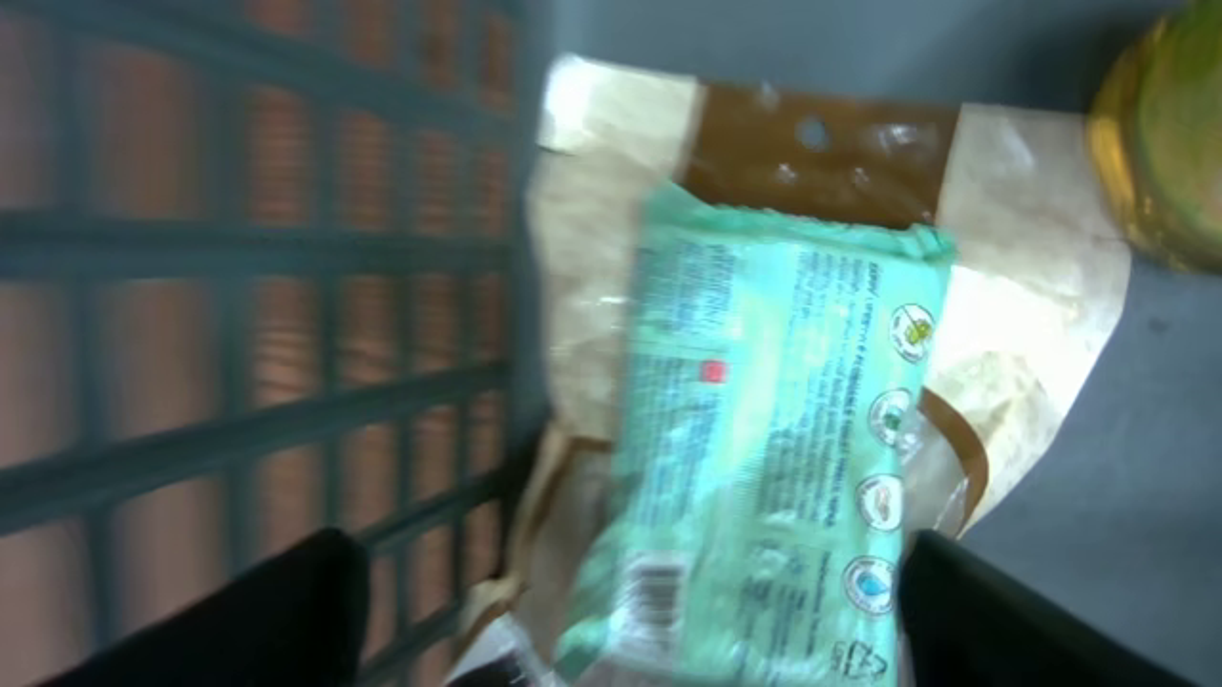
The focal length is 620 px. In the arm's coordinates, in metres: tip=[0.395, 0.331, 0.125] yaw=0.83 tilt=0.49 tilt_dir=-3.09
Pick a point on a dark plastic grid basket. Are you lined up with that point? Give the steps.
Dark plastic grid basket: pixel (270, 378)
Spot straight below the gripper: (693, 460)
Offset right in the image ≈ -0.078 m
Offset up in the image ≈ 0.022 m
Image right, in the arm's axes = (cos(yaw), sin(yaw)) = (cos(0.83), sin(0.83)) = (0.675, 0.738)
Image up, in the arm's axes = (-sin(yaw), cos(yaw)) = (-0.738, 0.675)
Move = offset right × image right + offset up × image up = -0.078 × (0.675, 0.738) + 0.022 × (-0.738, 0.675) = (-0.069, -0.043) m
Goal = tip + move = (0.395, 0.331) + (-0.069, -0.043) = (0.326, 0.288) m
Distance to move = √((-0.069)² + (-0.043)²) = 0.081 m
Lined up (within 0.02 m)? 0.081 ≥ 0.02, so no
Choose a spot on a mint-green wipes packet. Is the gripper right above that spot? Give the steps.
Mint-green wipes packet: pixel (736, 584)
Spot straight below the gripper: (693, 460)
Offset right in the image ≈ 0.012 m
Offset up in the image ≈ -0.027 m
Image right, in the arm's axes = (cos(yaw), sin(yaw)) = (cos(0.83), sin(0.83)) = (0.675, 0.738)
Image up, in the arm's axes = (-sin(yaw), cos(yaw)) = (-0.738, 0.675)
Move = offset right × image right + offset up × image up = 0.012 × (0.675, 0.738) + (-0.027) × (-0.738, 0.675) = (0.028, -0.009) m
Goal = tip + move = (0.395, 0.331) + (0.028, -0.009) = (0.423, 0.322) m
Distance to move = √(0.028² + (-0.009)²) = 0.029 m
Lined up (within 0.02 m)? 0.029 ≥ 0.02, so no
